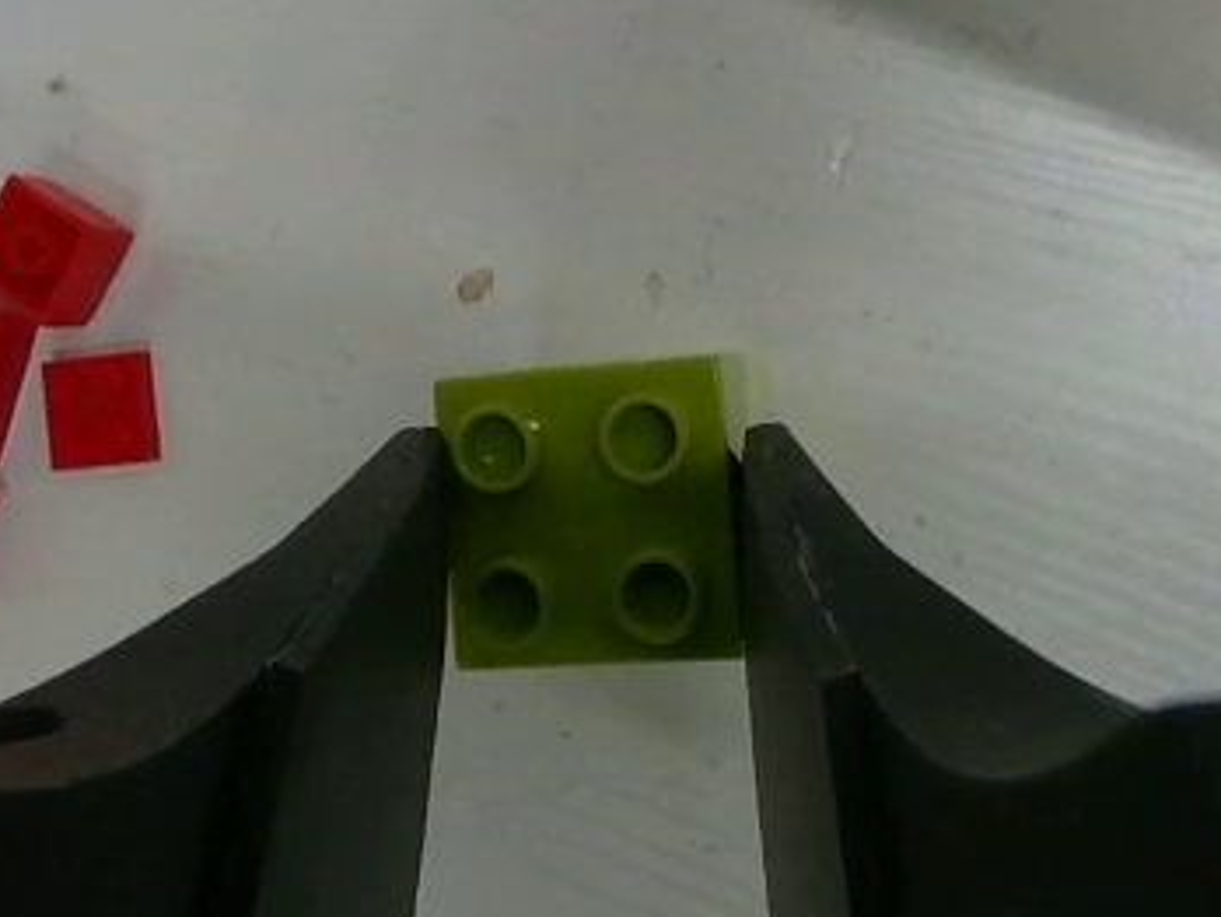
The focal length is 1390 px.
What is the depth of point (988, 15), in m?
0.175
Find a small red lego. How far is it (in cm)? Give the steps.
Location: (99, 400)
Edge pixels: (95, 354), (106, 462)
Apparent size = √((106 − 95)² + (462 − 354)²) = 109 px
True size ≈ 1.5 cm
Distance = focal length × true size / apparent size = 1390 × 1.5 / 109 = 19.1 cm
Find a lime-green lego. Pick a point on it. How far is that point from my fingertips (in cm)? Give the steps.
Where the fingertips would meet: at (598, 458), depth ≈ 14.9 cm
Lime-green lego: at (589, 470), depth ≈ 14.7 cm
Forward = object depth − fingertip depth = 14.7 − 14.9 = -0.2 cm
Right of the fingertips ≈ -0.1 cm
Down from the fingertips ≈ 0.1 cm
Distance = √(forward² + right² + down²) = √((-0.2)² + (-0.1)² + 0.1²) = 0.2 cm
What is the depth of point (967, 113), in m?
0.176
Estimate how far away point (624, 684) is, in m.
0.183
